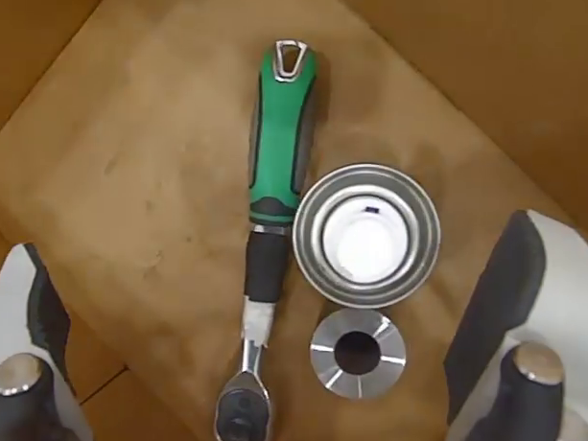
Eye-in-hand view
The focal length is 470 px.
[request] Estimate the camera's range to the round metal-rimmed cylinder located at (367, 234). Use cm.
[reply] 19.8 centimetres.
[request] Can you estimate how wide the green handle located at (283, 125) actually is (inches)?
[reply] 1.1 inches.
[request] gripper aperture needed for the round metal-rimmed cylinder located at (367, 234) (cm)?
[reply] 6.2 centimetres.
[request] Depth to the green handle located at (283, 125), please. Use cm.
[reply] 21.7 centimetres.
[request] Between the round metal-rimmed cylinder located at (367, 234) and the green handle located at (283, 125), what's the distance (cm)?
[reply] 6.4 centimetres.
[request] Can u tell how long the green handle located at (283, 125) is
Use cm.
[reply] 8.8 centimetres.
